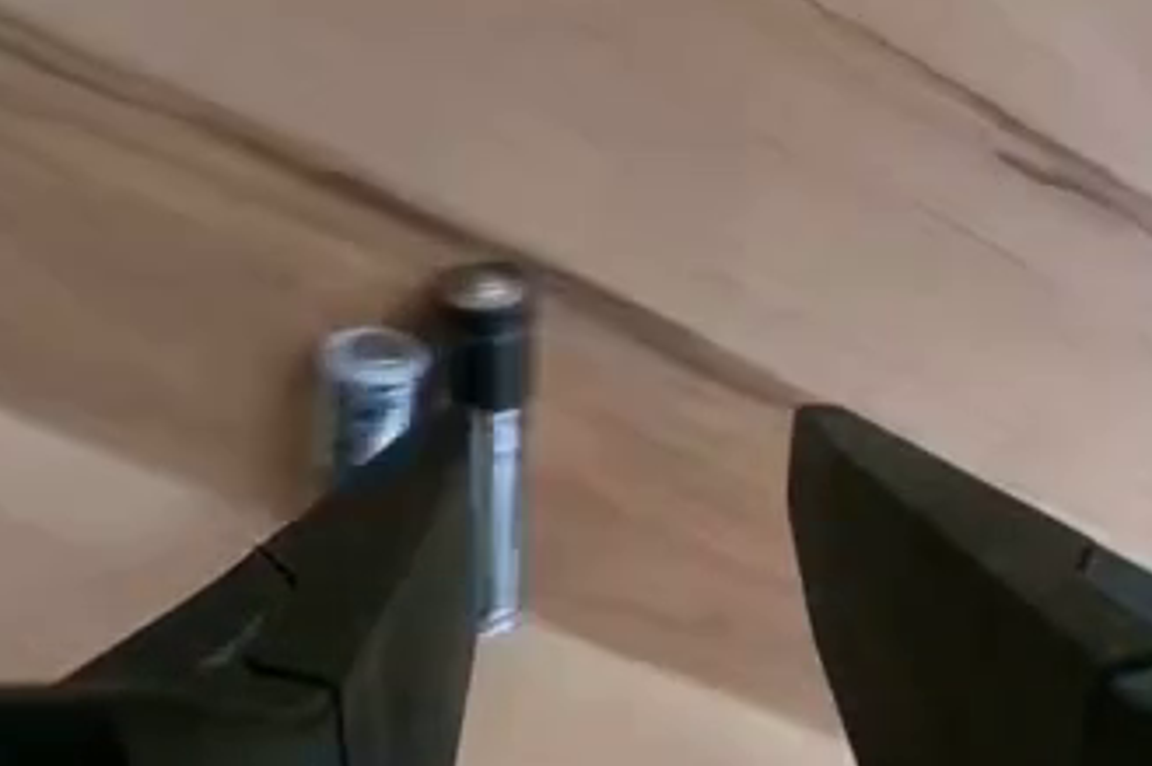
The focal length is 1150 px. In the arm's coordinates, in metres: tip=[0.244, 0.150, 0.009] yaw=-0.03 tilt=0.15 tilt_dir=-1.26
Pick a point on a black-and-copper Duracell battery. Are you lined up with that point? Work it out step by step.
Black-and-copper Duracell battery: at (488, 295)
Going straight down, the gripper lands at: (628, 345)
Error right in the picture ≈ -0.015 m
Error up in the picture ≈ 0.008 m
Picture right, in the arm's axes = (cos(yaw), sin(yaw)) = (cos(-0.03), sin(-0.03)) = (1.000, -0.030)
Picture up, in the arm's axes = (-sin(yaw), cos(yaw)) = (0.030, 1.000)
Move = error right × picture right + error up × picture up = -0.015 × (1.000, -0.030) + 0.008 × (0.030, 1.000) = (-0.015, 0.008) m
Target = tip + move = (0.244, 0.150) + (-0.015, 0.008) = (0.229, 0.158) m
Length of the move = √((-0.015)² + 0.008²) = 0.017 m
Lined up (within 0.02 m)? 0.017 < 0.02, so yes
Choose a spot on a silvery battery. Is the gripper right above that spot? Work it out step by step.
Silvery battery: at (369, 358)
Going straight down, the gripper lands at: (628, 345)
Error right in the picture ≈ -0.028 m
Error up in the picture ≈ 0.001 m
Picture right, in the arm's axes = (cos(yaw), sin(yaw)) = (cos(-0.03), sin(-0.03)) = (1.000, -0.030)
Picture up, in the arm's axes = (-sin(yaw), cos(yaw)) = (0.030, 1.000)
Move = error right × picture right + error up × picture up = -0.028 × (1.000, -0.030) + 0.001 × (0.030, 1.000) = (-0.028, 0.002) m
Target = tip + move = (0.244, 0.150) + (-0.028, 0.002) = (0.216, 0.152) m
Length of the move = √((-0.028)² + 0.002²) = 0.028 m
Lined up (within 0.02 m)? 0.028 ≥ 0.02, so no
